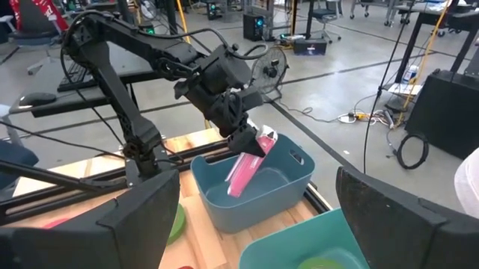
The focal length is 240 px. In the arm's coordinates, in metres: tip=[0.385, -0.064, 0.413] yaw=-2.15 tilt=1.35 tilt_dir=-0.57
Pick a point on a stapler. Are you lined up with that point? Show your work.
Stapler: at (245, 171)
Spot straight below the gripper: below the image
Offset right in the image ≈ 0.000 m
Offset up in the image ≈ 0.313 m
Image right, in the arm's axes = (cos(yaw), sin(yaw)) = (cos(-2.15), sin(-2.15)) = (-0.547, -0.837)
Image up, in the arm's axes = (-sin(yaw), cos(yaw)) = (0.837, -0.547)
Move = offset right × image right + offset up × image up = 0.000 × (-0.547, -0.837) + 0.313 × (0.837, -0.547) = (0.262, -0.171) m
Goal = tip + move = (0.385, -0.064) + (0.262, -0.171) = (0.647, -0.235) m
Distance to move = √(0.262² + (-0.171)²) = 0.313 m
Lined up (within 0.02 m)? 0.313 ≥ 0.02, so no
